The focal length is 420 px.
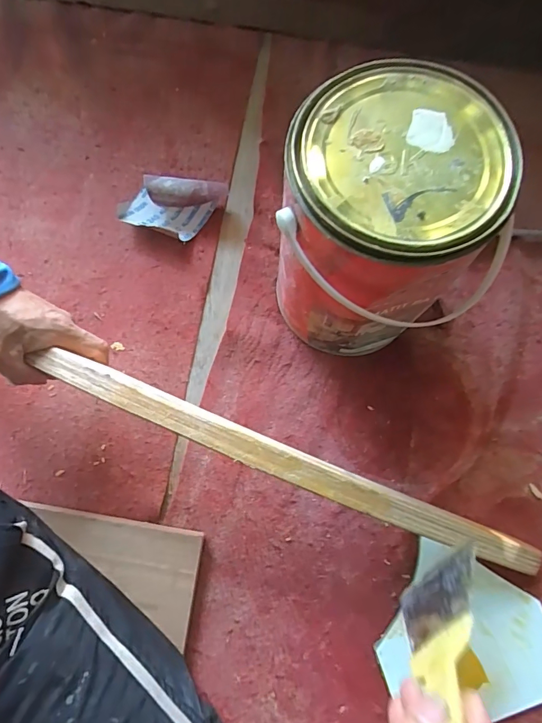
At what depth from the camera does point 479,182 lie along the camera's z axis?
314mm

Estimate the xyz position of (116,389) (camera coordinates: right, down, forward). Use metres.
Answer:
(-0.137, 0.025, 0.375)

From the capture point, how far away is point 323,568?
1.530 feet

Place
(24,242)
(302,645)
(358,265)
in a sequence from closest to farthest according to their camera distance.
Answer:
(358,265), (302,645), (24,242)

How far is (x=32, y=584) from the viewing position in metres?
0.338

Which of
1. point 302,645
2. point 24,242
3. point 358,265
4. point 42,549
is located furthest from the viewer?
point 24,242

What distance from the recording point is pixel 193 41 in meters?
0.678

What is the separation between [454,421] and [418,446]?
57 millimetres

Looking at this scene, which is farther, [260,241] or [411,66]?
[260,241]

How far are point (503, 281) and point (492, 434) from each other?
0.656 feet

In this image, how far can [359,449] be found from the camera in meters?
0.500

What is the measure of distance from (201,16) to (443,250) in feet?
2.099

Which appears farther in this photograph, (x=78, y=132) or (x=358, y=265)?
(x=78, y=132)

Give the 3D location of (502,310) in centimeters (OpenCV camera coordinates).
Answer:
(29.3, -6.5, 53.8)

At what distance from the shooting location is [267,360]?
1.715 ft

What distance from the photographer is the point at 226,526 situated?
0.474 meters

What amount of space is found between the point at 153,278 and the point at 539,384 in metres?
0.505

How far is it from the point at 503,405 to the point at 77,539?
50.6 centimetres

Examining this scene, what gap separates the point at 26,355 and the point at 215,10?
2.035 feet

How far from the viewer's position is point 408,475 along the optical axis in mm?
492

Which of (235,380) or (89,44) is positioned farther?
(89,44)

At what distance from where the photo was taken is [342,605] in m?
0.456

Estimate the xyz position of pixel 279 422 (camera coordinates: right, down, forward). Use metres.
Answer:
(0.010, 0.072, 0.503)
